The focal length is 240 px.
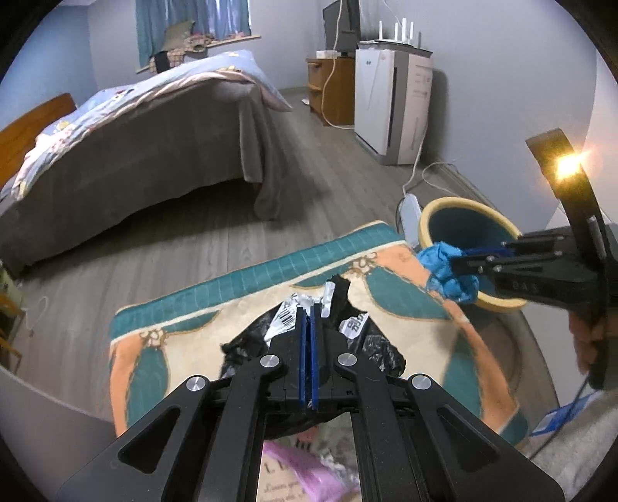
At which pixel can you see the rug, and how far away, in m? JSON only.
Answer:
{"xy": [402, 301], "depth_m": 0.298}

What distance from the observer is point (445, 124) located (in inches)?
33.15

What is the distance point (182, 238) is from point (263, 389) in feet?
2.68

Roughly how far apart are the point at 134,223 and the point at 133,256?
23.1 cm

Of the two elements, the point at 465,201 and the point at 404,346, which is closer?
the point at 404,346

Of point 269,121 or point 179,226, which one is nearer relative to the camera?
point 269,121

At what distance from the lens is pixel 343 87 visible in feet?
4.08

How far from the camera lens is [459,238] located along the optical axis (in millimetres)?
454

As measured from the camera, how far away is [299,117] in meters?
1.63

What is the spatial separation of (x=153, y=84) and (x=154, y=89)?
5.1 cm

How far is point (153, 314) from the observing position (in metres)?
0.29

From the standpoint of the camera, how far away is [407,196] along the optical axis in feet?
2.49

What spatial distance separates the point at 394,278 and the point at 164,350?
0.34 m

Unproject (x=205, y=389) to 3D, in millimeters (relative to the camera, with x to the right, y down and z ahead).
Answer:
(-32, 41, 59)

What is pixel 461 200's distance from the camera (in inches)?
16.01

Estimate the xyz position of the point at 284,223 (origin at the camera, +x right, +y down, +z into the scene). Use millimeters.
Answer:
(-84, -103, 776)

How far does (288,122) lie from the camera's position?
155.6 cm

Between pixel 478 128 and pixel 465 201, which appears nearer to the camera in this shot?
pixel 465 201
